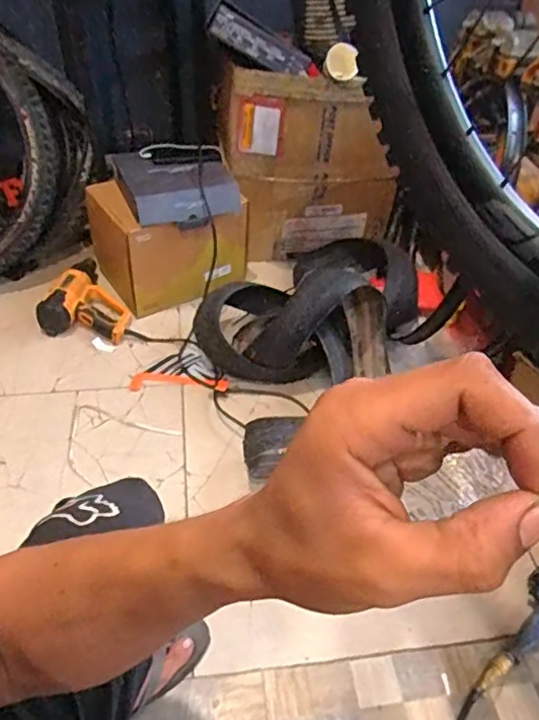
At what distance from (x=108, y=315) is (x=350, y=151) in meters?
0.708

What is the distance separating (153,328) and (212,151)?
0.458m

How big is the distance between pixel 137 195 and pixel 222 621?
872mm

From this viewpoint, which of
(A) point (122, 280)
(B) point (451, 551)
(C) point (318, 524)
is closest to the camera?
(B) point (451, 551)

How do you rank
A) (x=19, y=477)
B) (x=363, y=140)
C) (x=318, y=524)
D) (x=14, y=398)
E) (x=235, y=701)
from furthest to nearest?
(x=363, y=140), (x=14, y=398), (x=19, y=477), (x=235, y=701), (x=318, y=524)

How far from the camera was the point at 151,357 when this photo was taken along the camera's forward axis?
131.8cm

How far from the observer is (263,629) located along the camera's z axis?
90.3 centimetres

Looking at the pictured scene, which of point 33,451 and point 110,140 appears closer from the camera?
point 33,451

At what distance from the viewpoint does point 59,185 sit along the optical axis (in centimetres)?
141.6

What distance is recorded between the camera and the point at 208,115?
5.387ft

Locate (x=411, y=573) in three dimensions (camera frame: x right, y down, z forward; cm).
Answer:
(4.5, 6.7, 18.0)

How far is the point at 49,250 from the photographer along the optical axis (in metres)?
1.550

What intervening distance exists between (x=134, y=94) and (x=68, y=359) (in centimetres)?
83.9

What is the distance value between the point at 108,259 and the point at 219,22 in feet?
2.061

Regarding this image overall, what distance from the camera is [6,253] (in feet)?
4.528

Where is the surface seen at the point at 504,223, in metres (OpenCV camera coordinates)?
(0.177, -0.103, 0.432)

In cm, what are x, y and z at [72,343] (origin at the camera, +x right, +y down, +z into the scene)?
(-45.9, -3.9, 133.2)

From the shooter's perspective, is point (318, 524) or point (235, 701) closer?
point (318, 524)

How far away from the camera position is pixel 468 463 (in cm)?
97.6

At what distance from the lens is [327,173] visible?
1.425m

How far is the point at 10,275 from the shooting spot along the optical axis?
146.4cm

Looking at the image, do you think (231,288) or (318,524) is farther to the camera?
(231,288)

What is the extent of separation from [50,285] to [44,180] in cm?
25.2
